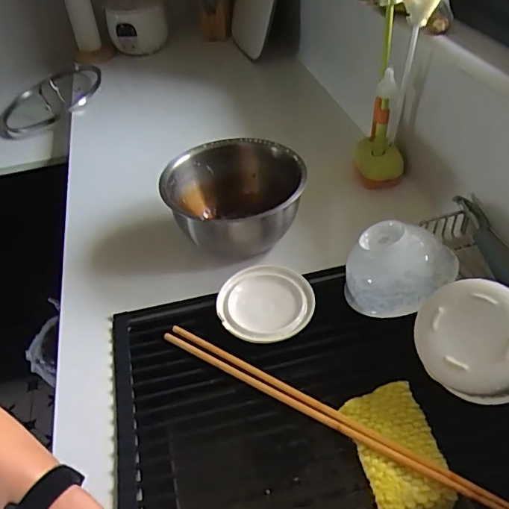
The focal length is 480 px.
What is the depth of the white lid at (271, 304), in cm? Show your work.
Endpoints: (215, 304), (315, 304)
Physical span ≈ 13.3 cm
Apparent span = 315 - 215 = 100 px
Distance = focal length * physical span / apparent span = 480 * 13.3 / 100 = 63.8 cm
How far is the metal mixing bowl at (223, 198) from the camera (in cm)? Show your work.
Endpoints: (158, 182), (306, 182)
Physical span ≈ 23.3 cm
Apparent span = 306 - 158 = 148 px
Distance = focal length * physical span / apparent span = 480 * 23.3 / 148 = 75.6 cm
